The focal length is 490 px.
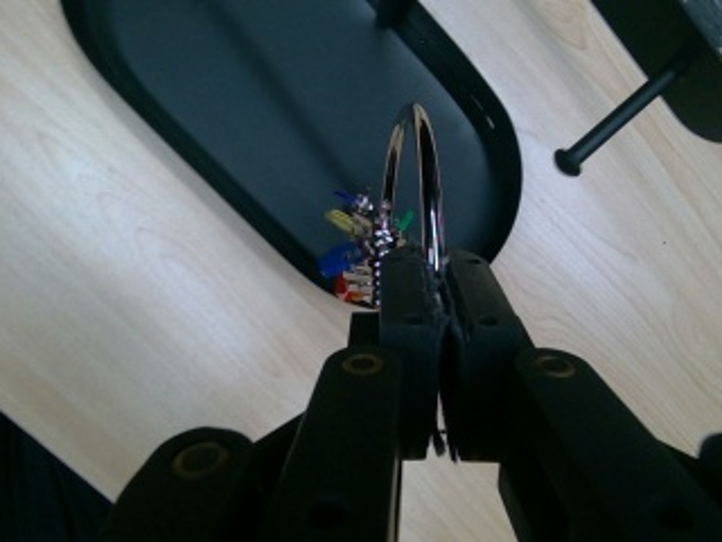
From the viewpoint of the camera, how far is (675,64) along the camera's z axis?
0.393ft

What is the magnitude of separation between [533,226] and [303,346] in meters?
0.172

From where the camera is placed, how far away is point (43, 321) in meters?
0.311

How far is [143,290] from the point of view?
31.2 cm

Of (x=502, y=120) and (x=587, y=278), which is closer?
(x=502, y=120)

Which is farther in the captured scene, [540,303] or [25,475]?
[25,475]

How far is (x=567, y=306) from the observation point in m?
0.330

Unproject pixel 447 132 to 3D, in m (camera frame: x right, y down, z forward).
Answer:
(0.055, -0.088, 0.307)

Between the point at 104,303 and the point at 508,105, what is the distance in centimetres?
28.3

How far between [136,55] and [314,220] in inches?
5.52

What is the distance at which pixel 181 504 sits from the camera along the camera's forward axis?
2.02 inches

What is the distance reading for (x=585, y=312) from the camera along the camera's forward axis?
0.332m

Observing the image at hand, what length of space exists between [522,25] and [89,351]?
13.41 inches

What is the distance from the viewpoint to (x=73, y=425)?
31.9 centimetres

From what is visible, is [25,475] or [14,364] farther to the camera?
[25,475]

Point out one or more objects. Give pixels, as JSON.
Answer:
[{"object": "key ring", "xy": [411, 179]}]

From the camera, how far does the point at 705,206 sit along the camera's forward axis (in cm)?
32.8

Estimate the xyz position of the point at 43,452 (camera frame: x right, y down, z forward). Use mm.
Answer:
(-232, 134, 372)
